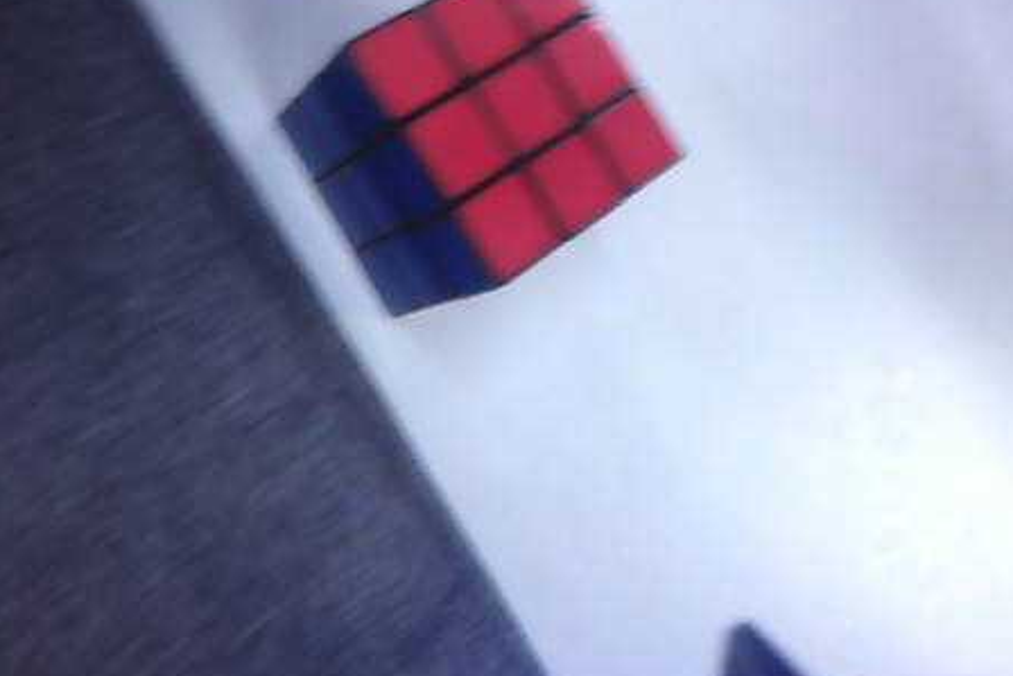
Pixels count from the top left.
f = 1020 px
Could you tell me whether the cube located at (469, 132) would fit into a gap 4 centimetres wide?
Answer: Nope.
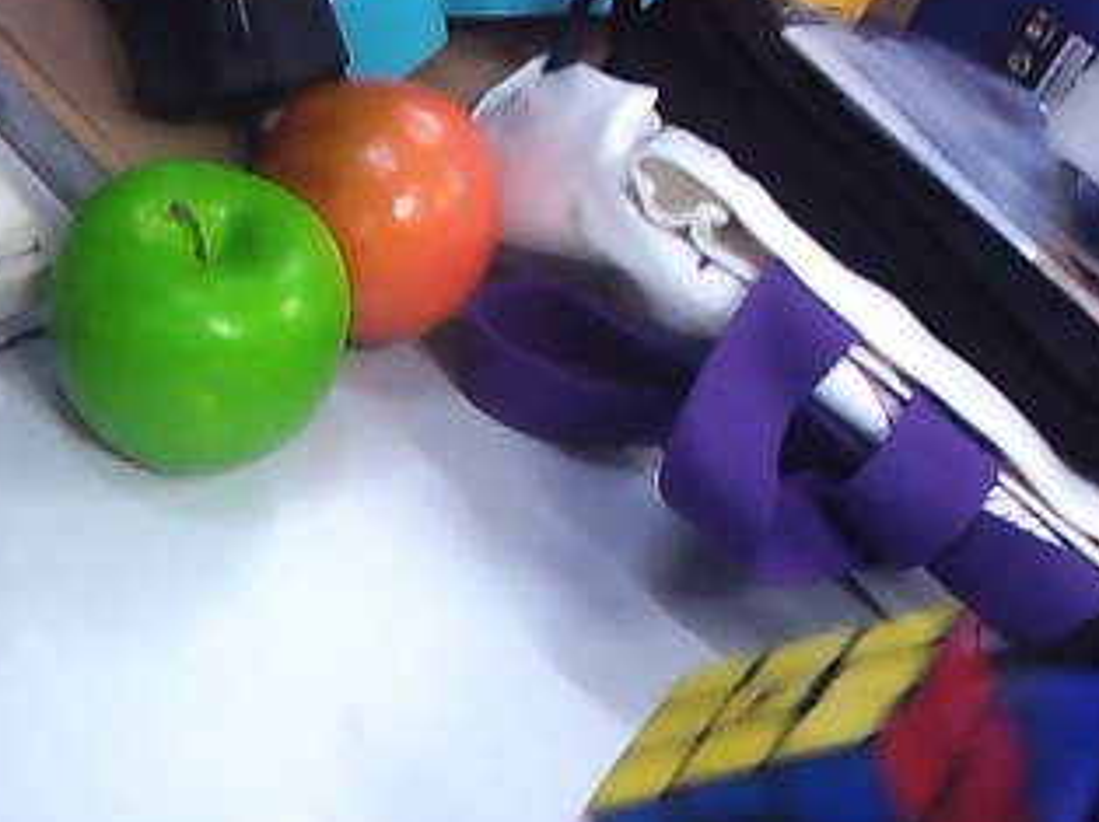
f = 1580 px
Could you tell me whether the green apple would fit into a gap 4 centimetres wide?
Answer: Nope.
